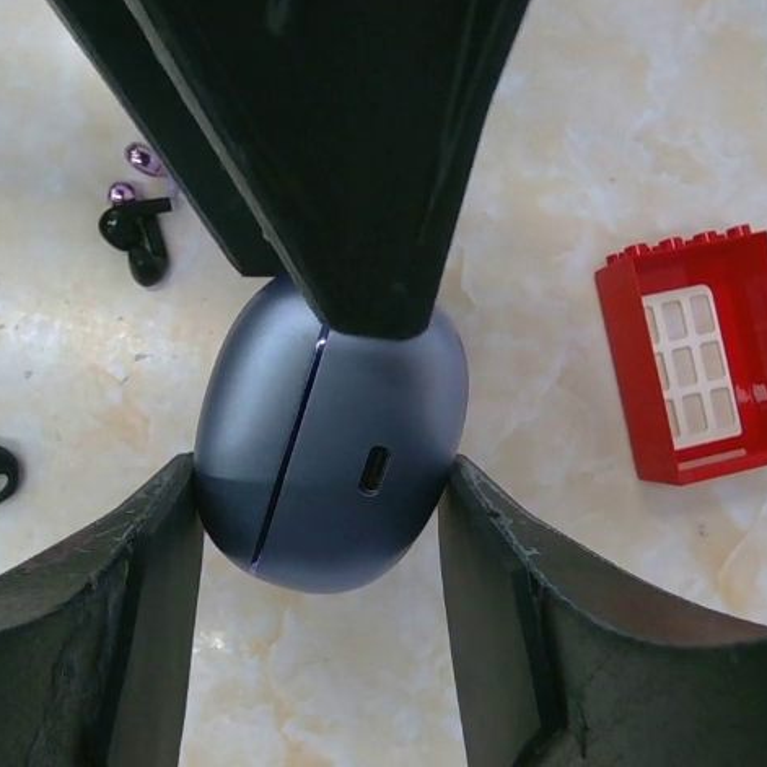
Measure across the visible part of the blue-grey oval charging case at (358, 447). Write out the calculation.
Physical size ≈ 4.5 cm
Edge pixels: (201, 414), (449, 467)
Apparent size = sqrt((449 - 201)^2 + (467 - 414)^2) = 254 px
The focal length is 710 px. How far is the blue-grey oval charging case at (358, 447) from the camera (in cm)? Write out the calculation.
Distance from the camera = focal length * physical size / apparent size = 710 * 4.5 / 254 = 12.6 cm
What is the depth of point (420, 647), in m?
0.30
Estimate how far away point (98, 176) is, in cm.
29.7
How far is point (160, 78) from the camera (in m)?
0.11
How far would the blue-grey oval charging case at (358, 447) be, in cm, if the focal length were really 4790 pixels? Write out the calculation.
Distance from the camera = focal length * physical size / apparent size = 4790 * 4.5 / 254 = 84.9 cm
